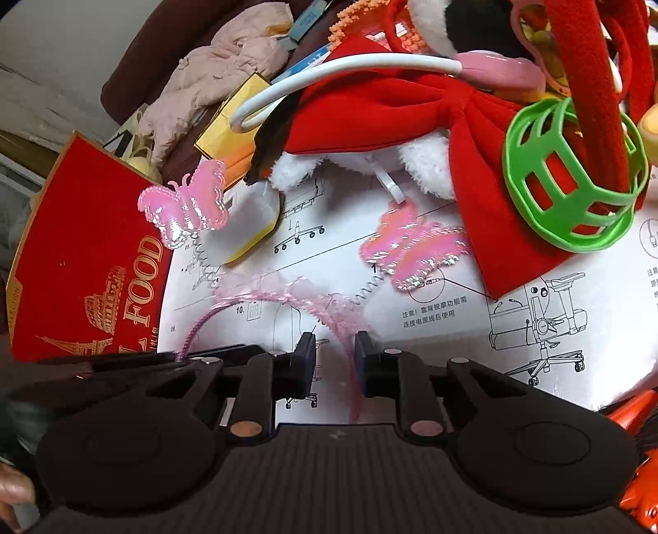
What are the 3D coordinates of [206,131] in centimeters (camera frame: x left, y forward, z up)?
(13.3, 26.9, 13.6)

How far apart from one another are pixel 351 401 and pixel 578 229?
14.5cm

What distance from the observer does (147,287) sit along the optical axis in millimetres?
347

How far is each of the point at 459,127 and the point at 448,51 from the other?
8.1 centimetres

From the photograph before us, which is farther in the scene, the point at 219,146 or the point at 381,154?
the point at 219,146

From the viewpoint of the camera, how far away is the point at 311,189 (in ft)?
0.844

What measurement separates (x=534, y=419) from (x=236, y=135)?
1.018ft

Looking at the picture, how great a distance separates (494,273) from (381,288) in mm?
74

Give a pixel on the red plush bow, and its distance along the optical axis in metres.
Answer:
(411, 111), 0.128 metres

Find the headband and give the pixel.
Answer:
(288, 292)

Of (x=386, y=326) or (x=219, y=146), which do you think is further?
(x=219, y=146)

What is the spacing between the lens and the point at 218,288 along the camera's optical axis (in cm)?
29.2

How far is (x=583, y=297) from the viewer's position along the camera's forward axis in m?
0.110

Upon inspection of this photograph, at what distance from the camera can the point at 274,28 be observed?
674 mm

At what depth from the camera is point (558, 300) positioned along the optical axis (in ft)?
0.385

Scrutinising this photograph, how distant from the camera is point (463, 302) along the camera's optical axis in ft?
0.486

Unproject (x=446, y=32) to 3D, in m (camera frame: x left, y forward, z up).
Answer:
(-0.065, 0.137, 0.141)

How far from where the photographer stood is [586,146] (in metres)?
0.066

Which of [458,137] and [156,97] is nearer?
[458,137]
